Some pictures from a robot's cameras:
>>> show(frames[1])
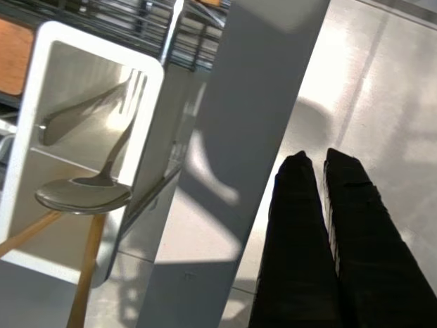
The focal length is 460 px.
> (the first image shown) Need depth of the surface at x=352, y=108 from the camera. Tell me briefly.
Maybe 84.2 centimeters.
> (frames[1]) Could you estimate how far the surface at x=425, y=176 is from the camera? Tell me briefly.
About 84.4 centimeters from the camera.
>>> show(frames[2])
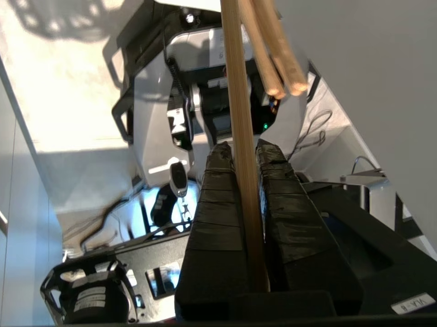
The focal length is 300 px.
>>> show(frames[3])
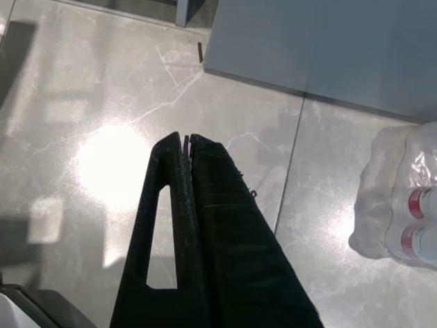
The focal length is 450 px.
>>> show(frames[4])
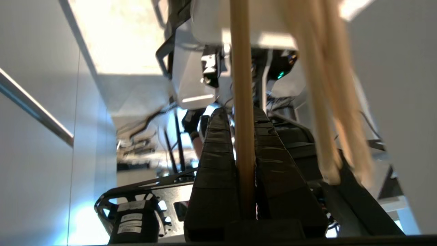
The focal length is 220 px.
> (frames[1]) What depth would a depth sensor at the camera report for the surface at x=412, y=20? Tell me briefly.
It's 79.5 centimeters away.
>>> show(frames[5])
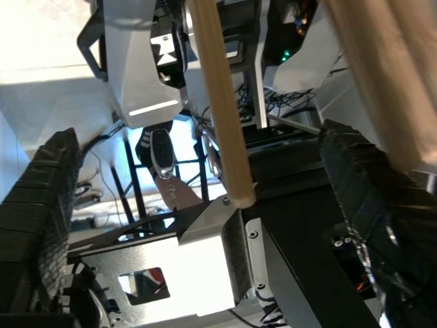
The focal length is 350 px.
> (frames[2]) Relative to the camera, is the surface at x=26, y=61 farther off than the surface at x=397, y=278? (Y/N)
Y.
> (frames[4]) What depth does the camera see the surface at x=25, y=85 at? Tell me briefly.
Approximately 40.4 centimeters.
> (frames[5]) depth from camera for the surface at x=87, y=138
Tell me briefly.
Depth: 135.1 centimeters.
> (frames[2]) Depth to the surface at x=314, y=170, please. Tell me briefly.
166.2 centimeters from the camera.
